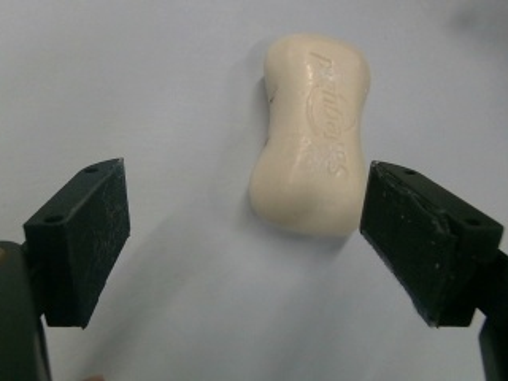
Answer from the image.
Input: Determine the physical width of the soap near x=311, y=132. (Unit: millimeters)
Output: roughly 38 mm
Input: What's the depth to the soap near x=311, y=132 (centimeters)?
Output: 13.6 cm, roughly.
